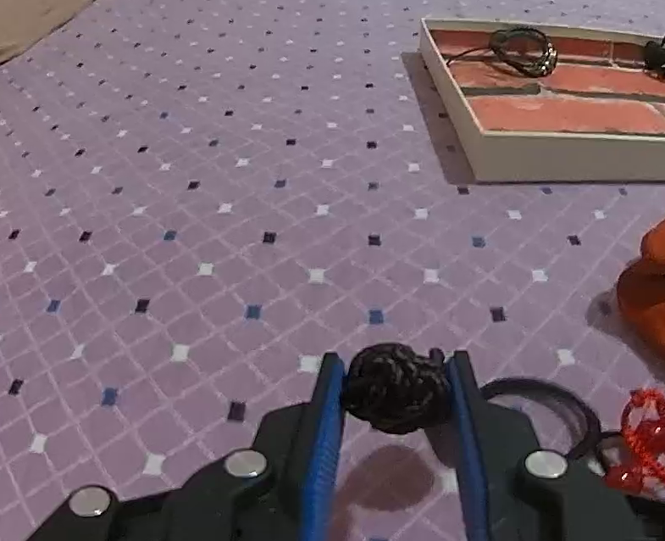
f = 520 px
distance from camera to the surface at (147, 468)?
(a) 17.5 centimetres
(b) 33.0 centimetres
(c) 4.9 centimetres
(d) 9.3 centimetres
a
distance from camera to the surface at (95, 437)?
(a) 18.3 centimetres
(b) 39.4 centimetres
a
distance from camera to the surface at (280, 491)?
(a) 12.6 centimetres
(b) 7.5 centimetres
b
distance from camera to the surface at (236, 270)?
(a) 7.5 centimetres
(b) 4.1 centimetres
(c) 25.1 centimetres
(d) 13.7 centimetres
c
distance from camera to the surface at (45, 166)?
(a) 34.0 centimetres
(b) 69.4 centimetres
a
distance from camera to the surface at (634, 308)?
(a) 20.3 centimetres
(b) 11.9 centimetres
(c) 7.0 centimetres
a
